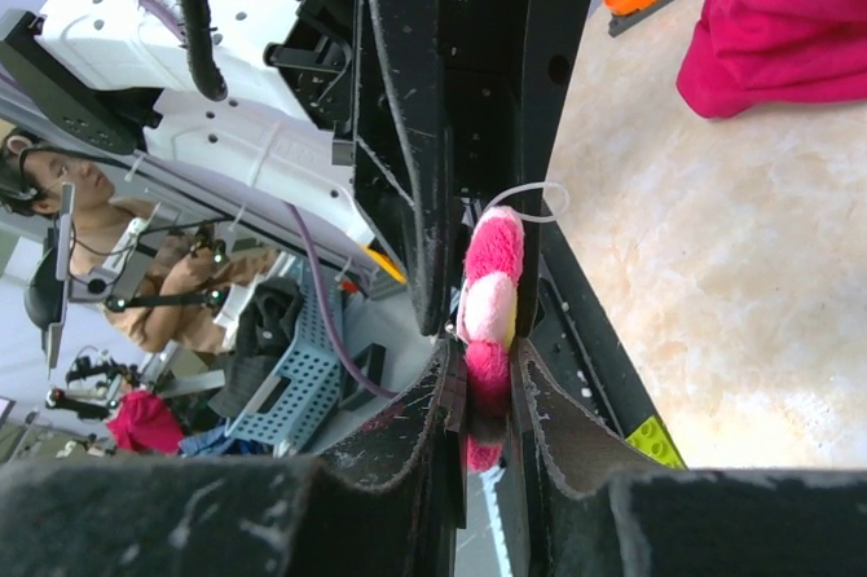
the garment located at (824, 27) lateral side - Right
fingertip plane to the garment located at (824, 27) - 263 mm
